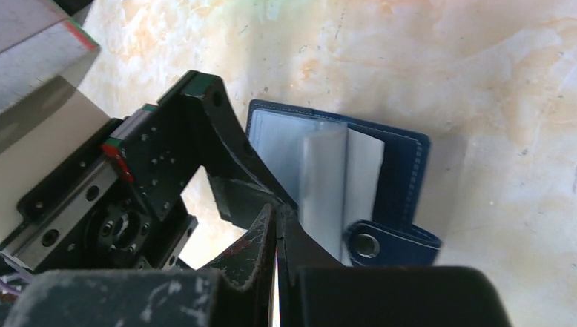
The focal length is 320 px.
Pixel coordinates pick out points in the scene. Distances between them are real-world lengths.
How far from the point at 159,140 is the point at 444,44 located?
0.149 meters

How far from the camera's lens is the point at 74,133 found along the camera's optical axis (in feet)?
0.380

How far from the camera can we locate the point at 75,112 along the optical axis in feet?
0.376

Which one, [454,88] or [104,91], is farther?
[104,91]

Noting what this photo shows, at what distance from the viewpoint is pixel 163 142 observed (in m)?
0.143

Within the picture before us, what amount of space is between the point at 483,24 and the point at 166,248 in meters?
0.201

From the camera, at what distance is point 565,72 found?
0.452ft

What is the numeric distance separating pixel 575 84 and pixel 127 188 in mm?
198

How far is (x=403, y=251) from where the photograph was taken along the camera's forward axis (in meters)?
0.160

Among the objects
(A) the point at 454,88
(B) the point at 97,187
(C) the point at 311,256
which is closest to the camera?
(C) the point at 311,256

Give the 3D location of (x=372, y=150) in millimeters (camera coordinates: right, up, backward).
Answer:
(45, 7, -171)

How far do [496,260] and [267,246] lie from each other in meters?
0.130

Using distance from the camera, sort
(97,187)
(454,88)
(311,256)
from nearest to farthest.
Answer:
(311,256) → (97,187) → (454,88)

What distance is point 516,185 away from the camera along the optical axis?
5.96 inches

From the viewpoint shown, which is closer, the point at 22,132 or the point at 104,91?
the point at 22,132

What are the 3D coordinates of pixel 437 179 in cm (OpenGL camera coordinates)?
(8.0, -0.9, -17.3)

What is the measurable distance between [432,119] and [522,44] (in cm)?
5.0

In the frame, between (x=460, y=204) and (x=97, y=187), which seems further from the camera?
(x=460, y=204)

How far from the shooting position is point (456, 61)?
0.163 metres

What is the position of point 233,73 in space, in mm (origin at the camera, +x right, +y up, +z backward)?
(-45, 74, -263)

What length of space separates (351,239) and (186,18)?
0.250 m

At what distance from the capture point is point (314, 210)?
0.170 meters

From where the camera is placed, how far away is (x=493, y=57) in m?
0.153
